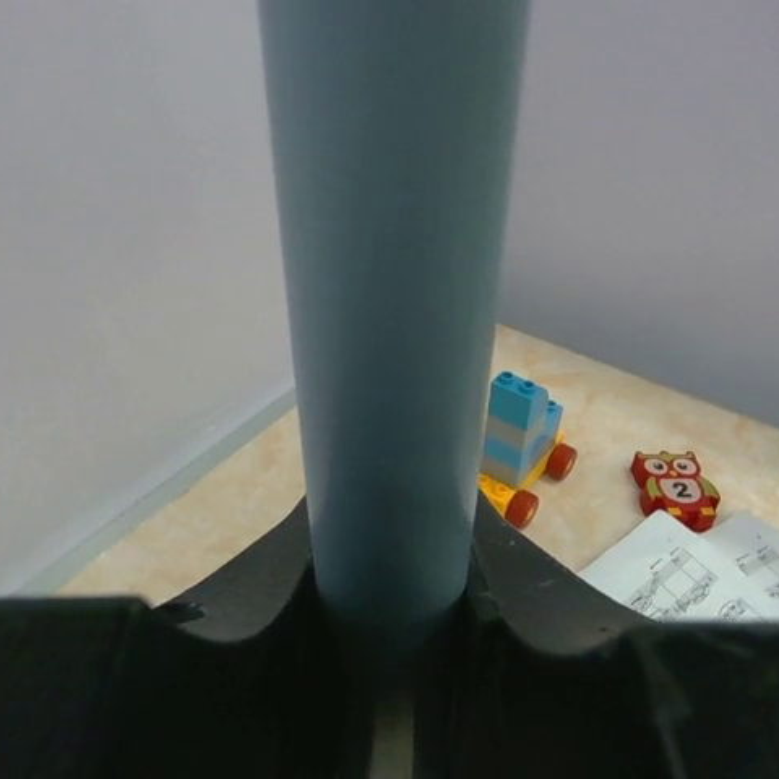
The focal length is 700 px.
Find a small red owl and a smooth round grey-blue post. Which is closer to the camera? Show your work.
Small red owl: at (679, 490), depth ≈ 52.9 cm
Smooth round grey-blue post: at (391, 72), depth ≈ 4.5 cm
Depths: 4.5 < 52.9
Closer to the camera: smooth round grey-blue post
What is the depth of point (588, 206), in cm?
68.5
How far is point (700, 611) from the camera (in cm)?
46.1
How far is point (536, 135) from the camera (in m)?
0.681
